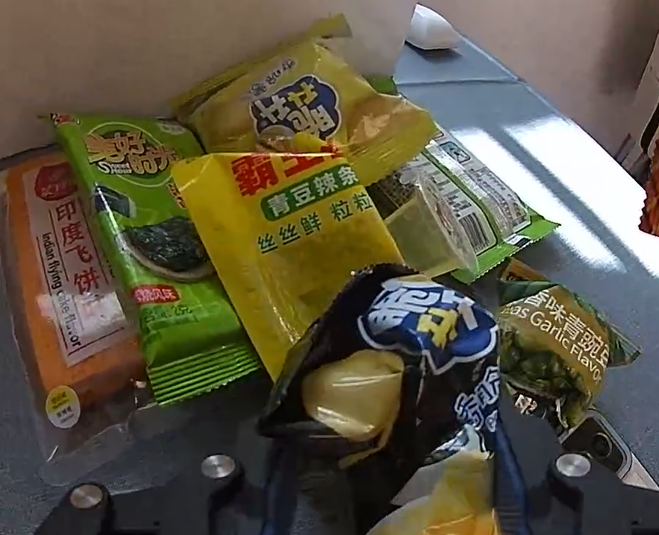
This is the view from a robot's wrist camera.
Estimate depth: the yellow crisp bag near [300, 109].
0.185 meters
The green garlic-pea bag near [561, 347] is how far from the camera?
0.140 meters
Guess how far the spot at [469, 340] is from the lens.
0.100 meters
